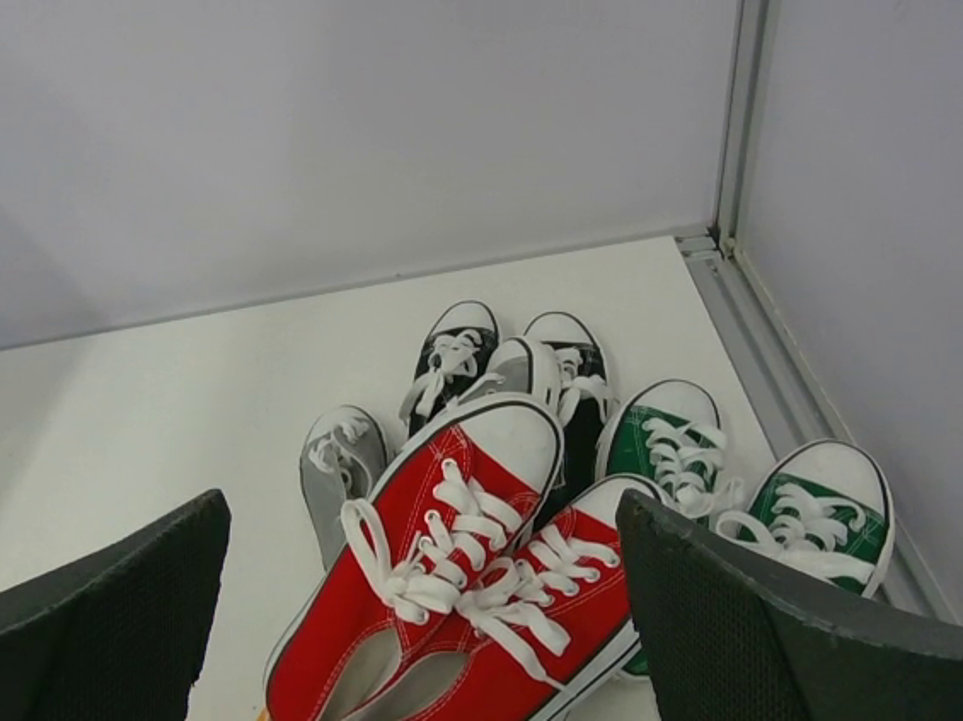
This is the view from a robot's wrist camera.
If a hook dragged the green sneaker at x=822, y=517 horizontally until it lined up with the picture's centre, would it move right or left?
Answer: left
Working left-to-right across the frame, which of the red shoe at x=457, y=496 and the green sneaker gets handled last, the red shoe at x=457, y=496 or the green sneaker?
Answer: the green sneaker
